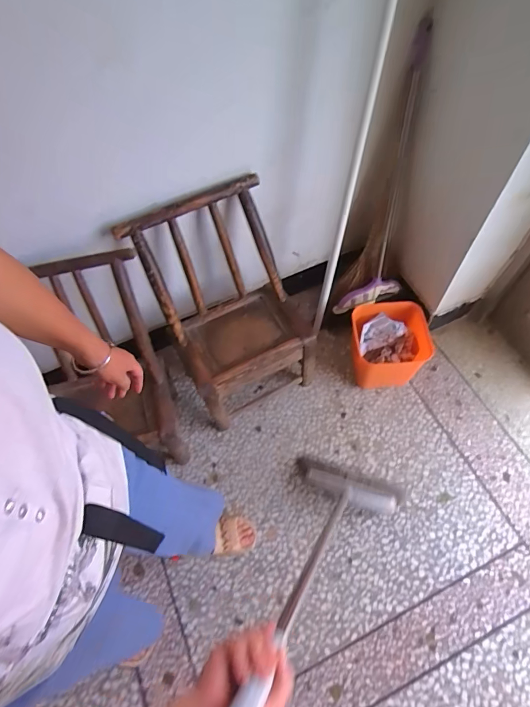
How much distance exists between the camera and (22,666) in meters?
0.373

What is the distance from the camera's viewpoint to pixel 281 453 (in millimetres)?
1315

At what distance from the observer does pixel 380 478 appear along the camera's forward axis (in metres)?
1.256

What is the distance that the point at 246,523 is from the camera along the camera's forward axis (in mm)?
1212

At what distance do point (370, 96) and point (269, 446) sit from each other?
3.472 feet

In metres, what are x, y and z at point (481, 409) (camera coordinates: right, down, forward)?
(0.737, 0.190, 1.352)

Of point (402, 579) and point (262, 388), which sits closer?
point (402, 579)

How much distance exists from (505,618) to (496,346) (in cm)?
84.8

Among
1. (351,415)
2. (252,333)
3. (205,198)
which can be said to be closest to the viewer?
(205,198)

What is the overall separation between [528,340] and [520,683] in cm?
97.5

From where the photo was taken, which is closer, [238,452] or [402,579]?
[402,579]

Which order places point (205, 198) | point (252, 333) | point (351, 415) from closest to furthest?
point (205, 198)
point (252, 333)
point (351, 415)

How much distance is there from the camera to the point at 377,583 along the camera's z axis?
1.126 m

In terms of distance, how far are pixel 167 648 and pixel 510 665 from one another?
2.954 ft

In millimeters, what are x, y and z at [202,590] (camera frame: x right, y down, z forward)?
(-181, 683, 1147)

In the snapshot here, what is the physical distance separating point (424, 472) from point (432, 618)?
0.390m

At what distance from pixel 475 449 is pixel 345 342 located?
0.551 m

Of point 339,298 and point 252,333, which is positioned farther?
point 339,298

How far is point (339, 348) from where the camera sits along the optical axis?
147.2cm

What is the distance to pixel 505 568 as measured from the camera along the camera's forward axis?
1124 millimetres

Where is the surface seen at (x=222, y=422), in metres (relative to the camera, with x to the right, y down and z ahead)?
(-0.144, 0.236, 1.356)

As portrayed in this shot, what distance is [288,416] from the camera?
1365 millimetres

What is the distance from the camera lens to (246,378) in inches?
46.83
